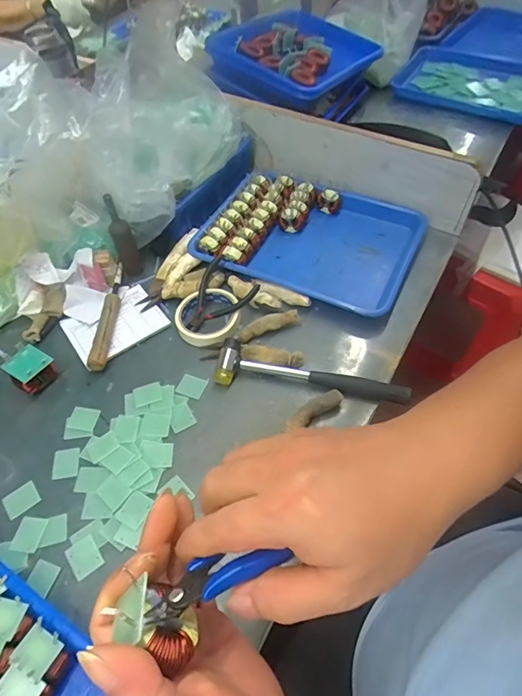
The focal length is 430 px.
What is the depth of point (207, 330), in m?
0.598
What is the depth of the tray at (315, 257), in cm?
69.3
